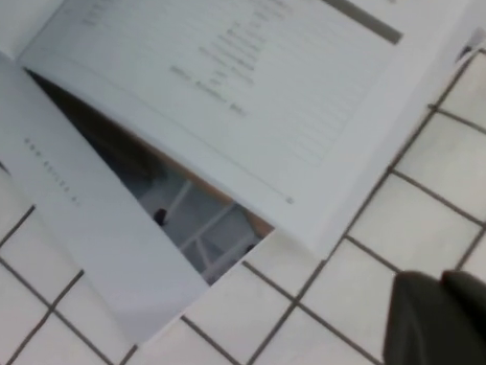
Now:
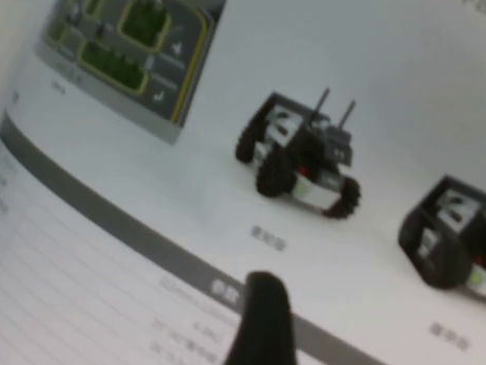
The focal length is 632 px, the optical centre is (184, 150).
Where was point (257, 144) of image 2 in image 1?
out of view
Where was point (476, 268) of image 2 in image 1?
out of view
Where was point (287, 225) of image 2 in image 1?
out of view
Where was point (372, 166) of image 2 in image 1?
out of view
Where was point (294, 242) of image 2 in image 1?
out of view
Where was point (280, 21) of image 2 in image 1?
out of view
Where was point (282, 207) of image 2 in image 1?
out of view
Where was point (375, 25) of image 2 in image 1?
out of view
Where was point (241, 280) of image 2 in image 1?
out of view
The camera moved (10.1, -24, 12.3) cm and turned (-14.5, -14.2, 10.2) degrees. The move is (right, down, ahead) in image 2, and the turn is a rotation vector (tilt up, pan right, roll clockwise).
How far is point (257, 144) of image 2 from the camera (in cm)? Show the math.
Same point in image 1: out of view, so can't triangulate
Depth ≈ 17.8 cm
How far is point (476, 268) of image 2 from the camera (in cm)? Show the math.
Same point in image 1: out of view, so can't triangulate
Depth ≈ 15.9 cm
